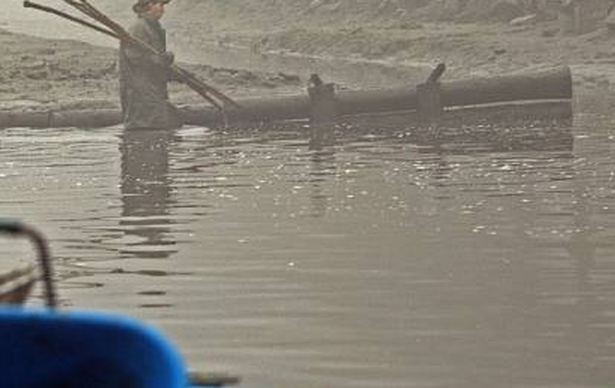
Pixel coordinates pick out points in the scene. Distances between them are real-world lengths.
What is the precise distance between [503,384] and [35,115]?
17559 millimetres

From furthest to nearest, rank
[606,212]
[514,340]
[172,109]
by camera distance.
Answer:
[172,109] > [606,212] > [514,340]

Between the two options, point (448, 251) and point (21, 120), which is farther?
point (21, 120)

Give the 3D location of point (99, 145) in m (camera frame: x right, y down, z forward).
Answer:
(-2.07, -0.48, 21.36)

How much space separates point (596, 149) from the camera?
63.9ft

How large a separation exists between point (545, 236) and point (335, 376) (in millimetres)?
4691

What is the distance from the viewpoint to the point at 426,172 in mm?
16848

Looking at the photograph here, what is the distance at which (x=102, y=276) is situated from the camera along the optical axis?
1001cm

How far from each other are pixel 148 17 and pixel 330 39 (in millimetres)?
23107

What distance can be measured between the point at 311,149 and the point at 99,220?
22.9ft

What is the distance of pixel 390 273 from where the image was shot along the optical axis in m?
10.1

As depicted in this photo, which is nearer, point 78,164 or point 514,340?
point 514,340

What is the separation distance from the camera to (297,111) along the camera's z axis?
78.4 feet

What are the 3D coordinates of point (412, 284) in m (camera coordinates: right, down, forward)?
(0.47, 0.40, 9.67)

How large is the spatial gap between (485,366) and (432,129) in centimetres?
1580

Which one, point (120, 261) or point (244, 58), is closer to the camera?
point (120, 261)

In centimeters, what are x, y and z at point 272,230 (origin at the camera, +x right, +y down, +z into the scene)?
(-20, 21, 1231)

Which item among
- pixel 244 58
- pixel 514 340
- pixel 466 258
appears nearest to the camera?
pixel 514 340

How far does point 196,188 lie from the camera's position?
15565 mm

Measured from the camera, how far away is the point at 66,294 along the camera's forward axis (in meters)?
9.45

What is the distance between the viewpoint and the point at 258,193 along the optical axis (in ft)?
49.4

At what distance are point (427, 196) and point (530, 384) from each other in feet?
25.3

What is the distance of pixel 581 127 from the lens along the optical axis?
23.4 m
